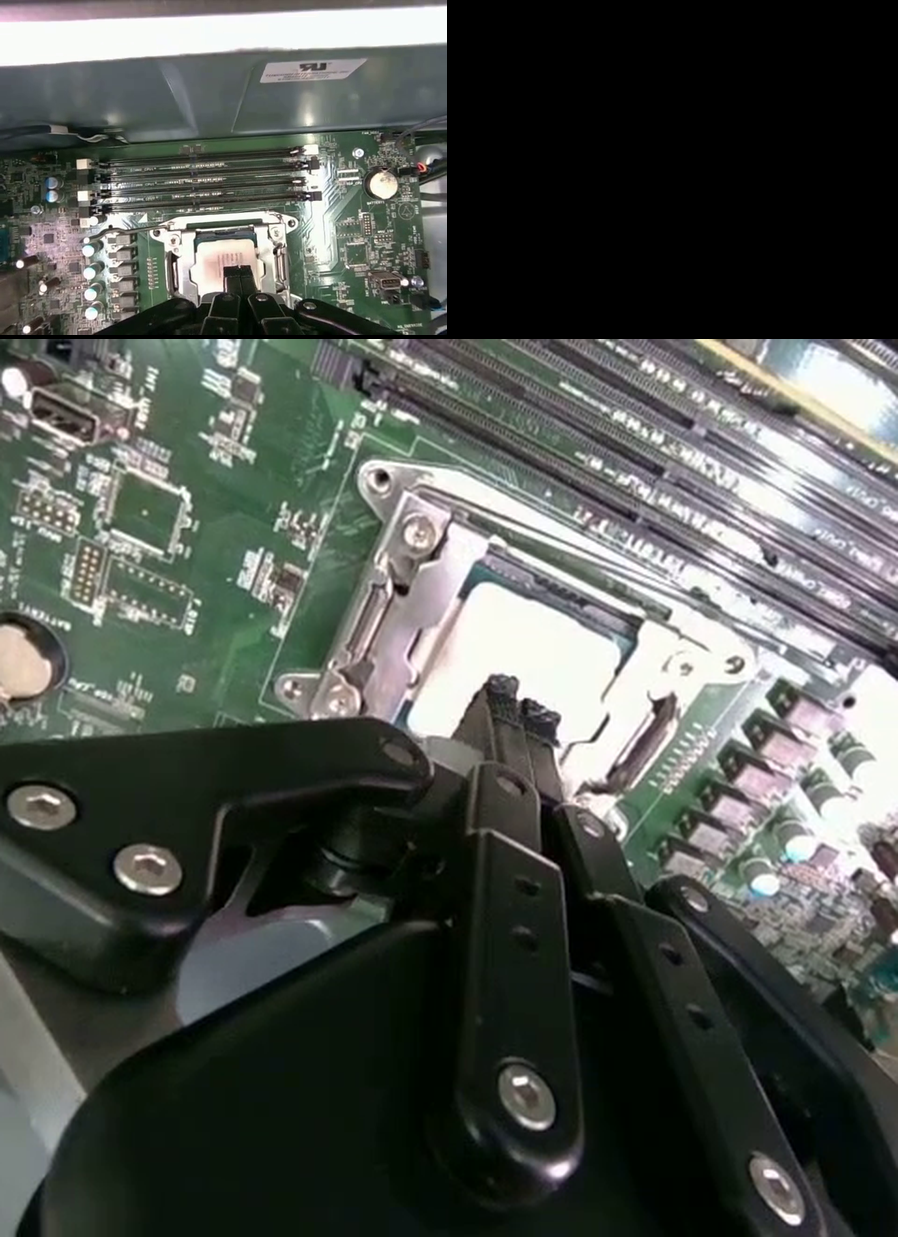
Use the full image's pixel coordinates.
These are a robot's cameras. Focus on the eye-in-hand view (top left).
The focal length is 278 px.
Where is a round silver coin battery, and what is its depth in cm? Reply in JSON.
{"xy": [382, 183], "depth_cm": 19.2}
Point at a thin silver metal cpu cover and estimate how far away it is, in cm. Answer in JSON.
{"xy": [183, 260], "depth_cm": 18.5}
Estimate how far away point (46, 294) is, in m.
0.19
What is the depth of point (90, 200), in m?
0.18
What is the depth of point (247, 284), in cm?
13.4
